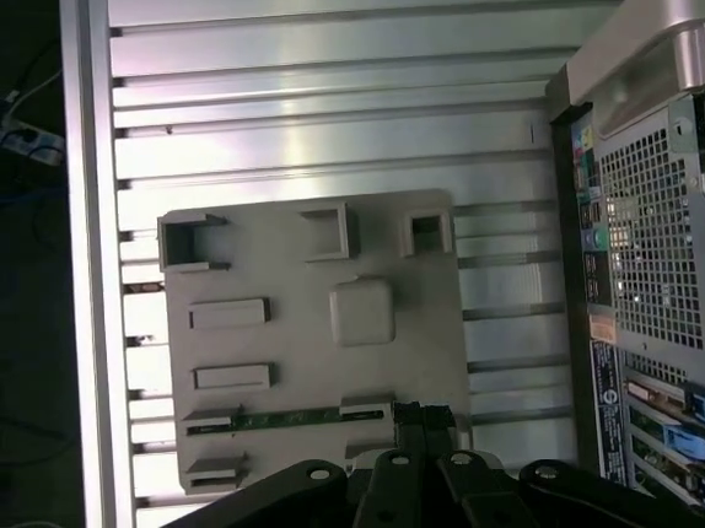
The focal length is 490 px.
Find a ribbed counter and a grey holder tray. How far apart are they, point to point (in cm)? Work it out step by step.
Ribbed counter: at (308, 86), depth ≈ 37.5 cm
Grey holder tray: at (272, 260), depth ≈ 36.0 cm
Gap in the image plane ≈ 13.6 cm
Depth gap = 37.5 - 36.0 = 1.5 cm
Straight-line distance = sqrt(gap in the image plane^2 + depth gap^2) = sqrt(13.6^2 + 1.5^2) = 13.7 cm
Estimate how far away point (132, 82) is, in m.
0.37
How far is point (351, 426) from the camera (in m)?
0.36
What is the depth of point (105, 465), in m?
0.36
